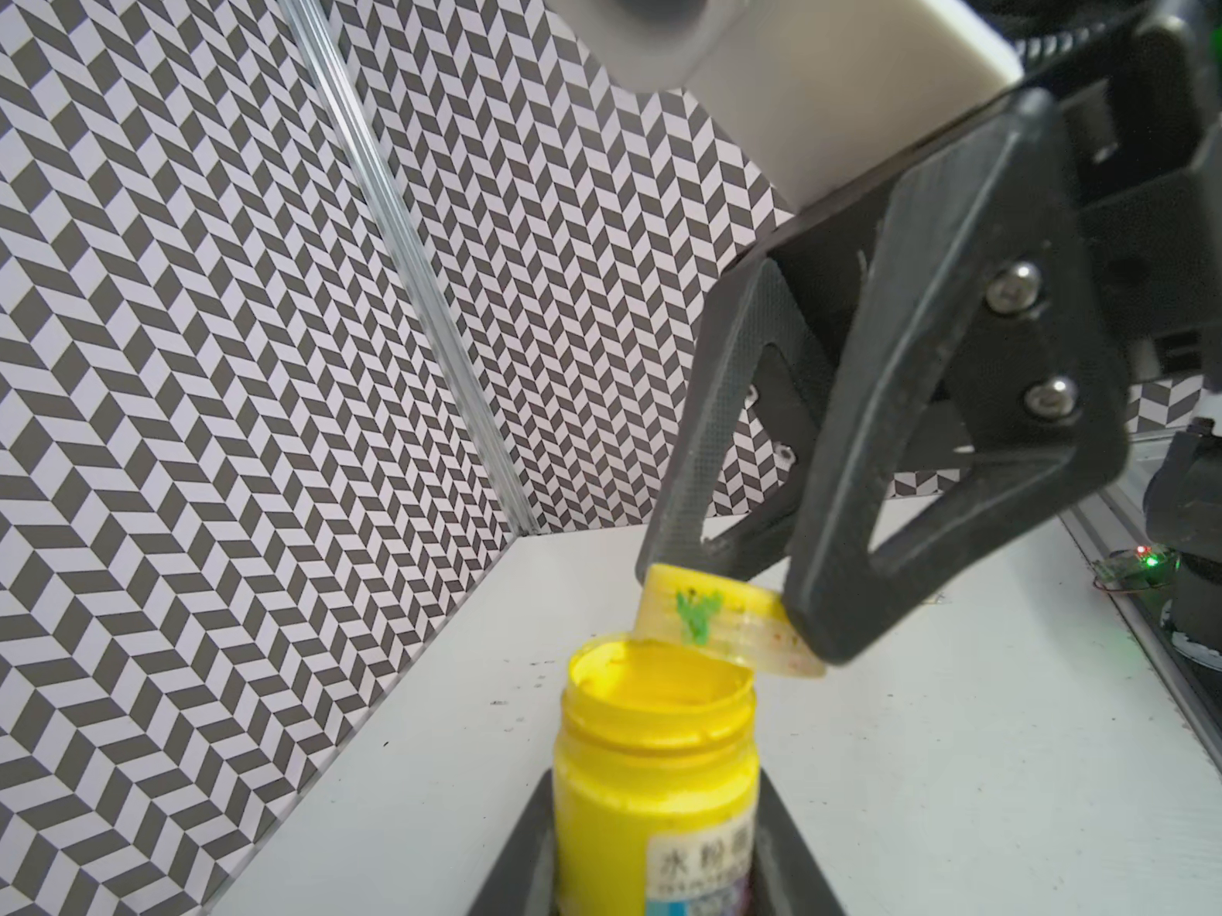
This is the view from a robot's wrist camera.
The overall length of the lid at (723, 623) works out to 2.6cm.
The z-distance from the camera to the paper label at (703, 868) is 6.7cm.
